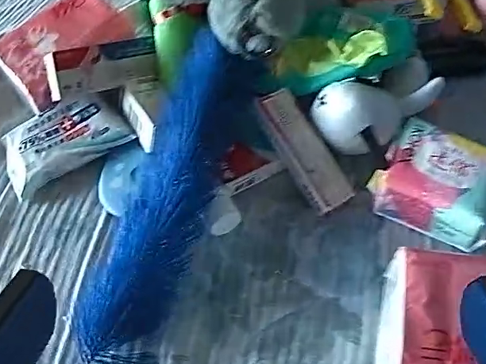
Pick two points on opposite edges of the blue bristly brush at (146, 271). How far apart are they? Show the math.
Real span ≈ 5.1 cm
Edge pixels: (105, 256), (180, 285)
Span in pixels = √((180 − 105)² + (285 − 256)²) = 80 px
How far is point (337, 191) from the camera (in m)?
0.346
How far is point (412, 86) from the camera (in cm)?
37.9
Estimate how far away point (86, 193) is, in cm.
36.4
